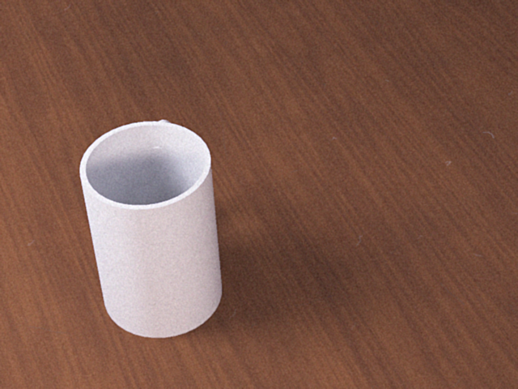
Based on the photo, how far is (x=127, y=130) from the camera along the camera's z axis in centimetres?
72.6

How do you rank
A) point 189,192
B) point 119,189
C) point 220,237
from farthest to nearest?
point 220,237
point 119,189
point 189,192

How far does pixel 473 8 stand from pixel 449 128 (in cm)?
15.4

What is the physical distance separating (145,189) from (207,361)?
0.115 metres

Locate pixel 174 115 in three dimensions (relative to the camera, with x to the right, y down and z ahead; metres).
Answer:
(-0.063, -0.059, 0.905)

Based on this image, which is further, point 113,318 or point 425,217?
point 425,217

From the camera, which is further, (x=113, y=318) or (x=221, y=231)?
(x=221, y=231)

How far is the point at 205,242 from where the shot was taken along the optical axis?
2.355 feet

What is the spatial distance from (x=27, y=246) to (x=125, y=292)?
0.380 ft

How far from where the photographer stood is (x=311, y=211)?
82.5cm

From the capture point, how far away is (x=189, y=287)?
0.728 metres

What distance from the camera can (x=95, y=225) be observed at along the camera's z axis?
70.3 cm

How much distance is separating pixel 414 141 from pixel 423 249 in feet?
0.353

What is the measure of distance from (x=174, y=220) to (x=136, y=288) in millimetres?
59

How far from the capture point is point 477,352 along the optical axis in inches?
28.81

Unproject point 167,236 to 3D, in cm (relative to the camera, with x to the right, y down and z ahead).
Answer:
(-5.2, 2.4, 69.1)

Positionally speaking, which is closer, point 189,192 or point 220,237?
point 189,192

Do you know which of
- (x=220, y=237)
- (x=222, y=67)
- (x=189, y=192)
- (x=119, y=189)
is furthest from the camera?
(x=222, y=67)

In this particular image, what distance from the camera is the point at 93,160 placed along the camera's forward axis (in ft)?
2.348

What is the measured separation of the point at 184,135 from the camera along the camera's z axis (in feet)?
2.369

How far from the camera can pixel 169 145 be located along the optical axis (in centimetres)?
73.5

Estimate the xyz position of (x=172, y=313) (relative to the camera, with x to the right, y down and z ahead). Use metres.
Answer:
(-0.052, 0.072, 0.736)

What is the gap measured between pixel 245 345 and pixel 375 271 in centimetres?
10.3
